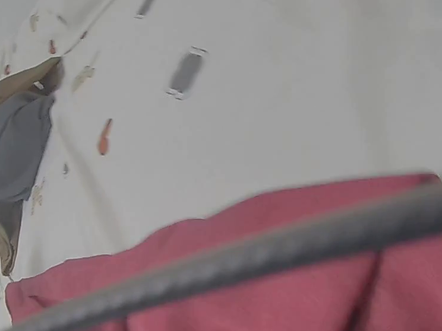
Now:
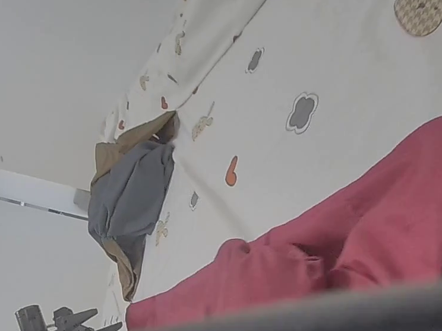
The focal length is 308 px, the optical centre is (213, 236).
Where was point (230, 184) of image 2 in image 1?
[102, 153]
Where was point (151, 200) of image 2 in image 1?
[27, 161]
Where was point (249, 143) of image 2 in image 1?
[127, 103]
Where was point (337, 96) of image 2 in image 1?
[231, 54]
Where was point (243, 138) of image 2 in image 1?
[121, 97]
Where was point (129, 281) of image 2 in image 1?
[7, 253]
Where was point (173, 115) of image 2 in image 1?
[58, 62]
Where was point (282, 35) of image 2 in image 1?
out of view
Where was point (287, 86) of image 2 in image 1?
[176, 38]
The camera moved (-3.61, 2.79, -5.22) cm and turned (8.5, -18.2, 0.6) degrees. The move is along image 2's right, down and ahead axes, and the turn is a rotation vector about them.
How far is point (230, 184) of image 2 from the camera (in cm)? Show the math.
Same point in image 1: (102, 153)
Lens distortion: too large to triangulate
Depth ≈ 40.9 cm
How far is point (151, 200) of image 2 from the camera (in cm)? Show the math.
Same point in image 1: (27, 161)
Lens distortion: too large to triangulate
Depth ≈ 71.1 cm
